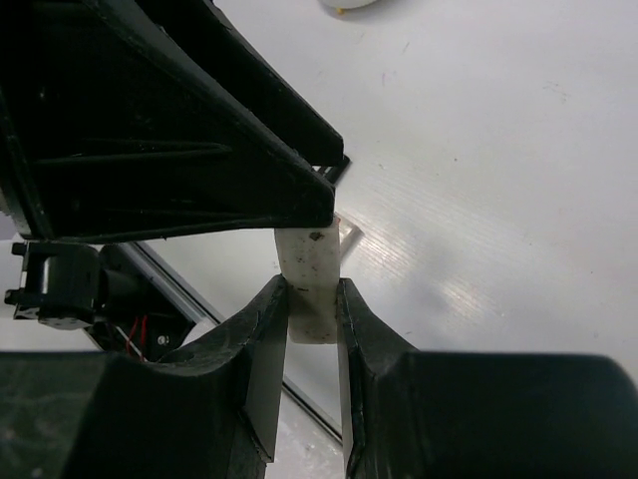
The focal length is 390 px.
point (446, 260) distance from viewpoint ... 37.1 cm
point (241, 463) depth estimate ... 7.9 cm
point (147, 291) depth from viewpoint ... 48.2 cm
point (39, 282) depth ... 36.0 cm
